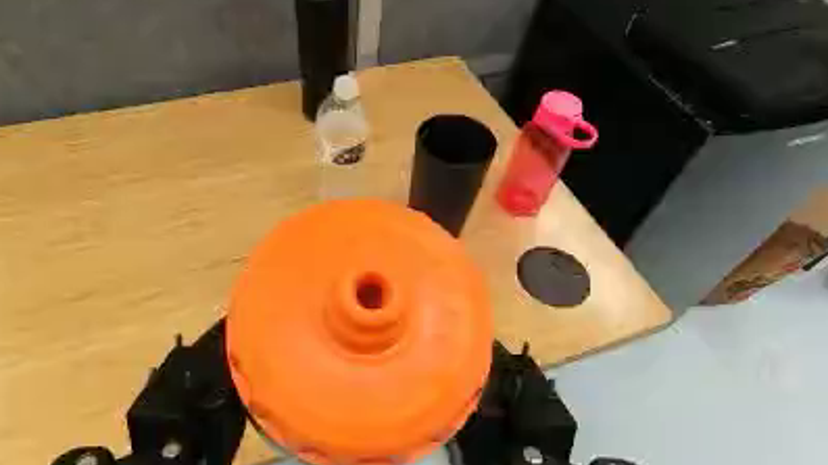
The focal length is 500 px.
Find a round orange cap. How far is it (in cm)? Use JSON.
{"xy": [357, 326], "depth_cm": 10.4}
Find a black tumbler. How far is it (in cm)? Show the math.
Pixel: (453, 147)
Edges: (415, 157), (480, 183)
Apparent size = √((480 − 415)² + (183 − 157)²) = 70 px
Real size ≈ 7.5 cm
Depth = focal length × real size ÷ apparent size = 500 × 7.5 ÷ 70 = 53.6 cm
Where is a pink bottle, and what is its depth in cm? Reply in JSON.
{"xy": [555, 128], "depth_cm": 57.0}
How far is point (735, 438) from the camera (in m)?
1.190
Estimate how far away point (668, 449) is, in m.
1.173
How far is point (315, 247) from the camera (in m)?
0.119
